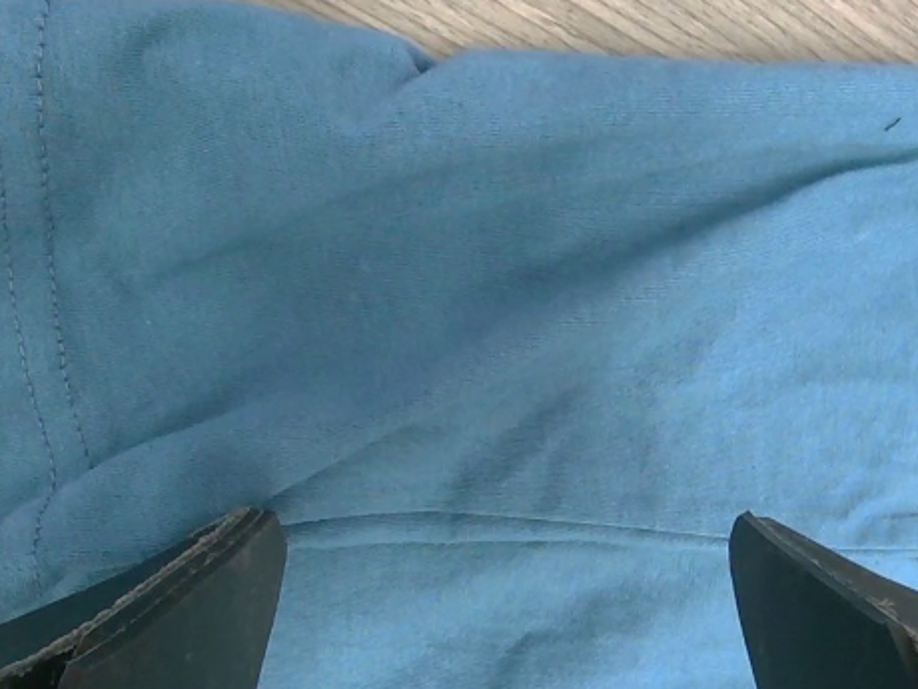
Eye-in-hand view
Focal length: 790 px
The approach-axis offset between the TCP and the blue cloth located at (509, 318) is 46 mm.
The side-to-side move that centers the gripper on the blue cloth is 1 mm right.
